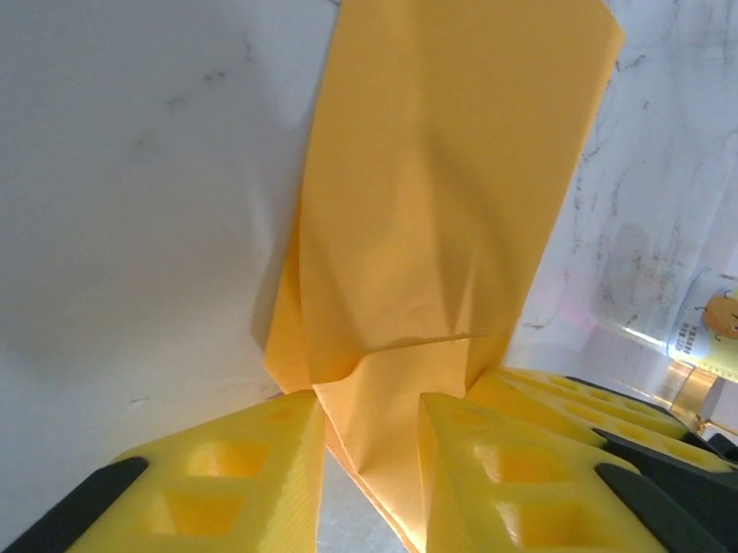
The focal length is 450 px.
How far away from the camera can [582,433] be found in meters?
0.105

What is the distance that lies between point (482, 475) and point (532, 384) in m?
0.090

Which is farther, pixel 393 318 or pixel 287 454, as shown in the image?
pixel 393 318

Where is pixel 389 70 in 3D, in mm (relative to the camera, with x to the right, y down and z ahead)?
(4, -39, 86)

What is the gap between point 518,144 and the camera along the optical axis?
0.122m

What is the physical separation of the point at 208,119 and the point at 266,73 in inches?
0.48

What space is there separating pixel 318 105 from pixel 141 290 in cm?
4.2

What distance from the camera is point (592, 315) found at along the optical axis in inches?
8.05

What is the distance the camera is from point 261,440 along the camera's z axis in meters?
0.070

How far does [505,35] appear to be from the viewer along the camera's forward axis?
0.104 metres

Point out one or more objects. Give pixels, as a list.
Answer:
- clear cup (709, 328)

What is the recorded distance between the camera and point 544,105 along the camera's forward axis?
0.124 metres

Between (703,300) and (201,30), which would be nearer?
(201,30)

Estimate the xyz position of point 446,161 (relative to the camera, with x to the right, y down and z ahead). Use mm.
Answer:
(18, -26, 105)

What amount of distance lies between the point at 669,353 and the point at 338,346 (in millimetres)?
344

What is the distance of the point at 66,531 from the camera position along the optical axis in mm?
50

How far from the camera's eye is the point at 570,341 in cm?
19.7

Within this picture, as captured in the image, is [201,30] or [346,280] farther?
[346,280]
